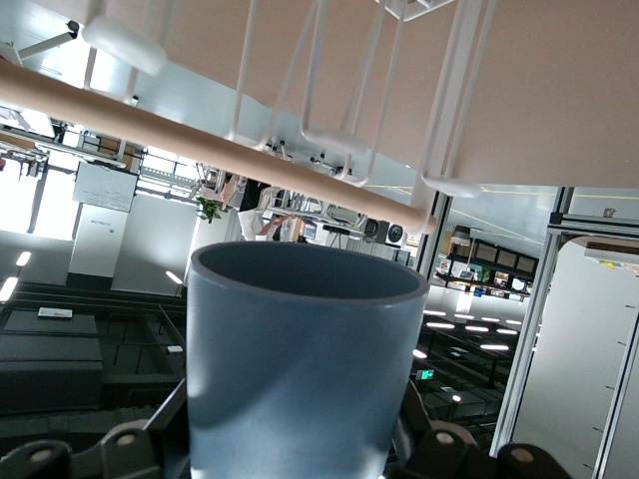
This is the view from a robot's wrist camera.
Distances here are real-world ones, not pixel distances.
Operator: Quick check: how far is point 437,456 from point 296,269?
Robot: 0.082 m.
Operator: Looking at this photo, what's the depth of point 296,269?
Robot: 0.156 m.
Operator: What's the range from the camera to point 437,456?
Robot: 0.101 m.
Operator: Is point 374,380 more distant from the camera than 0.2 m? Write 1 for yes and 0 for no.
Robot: 0
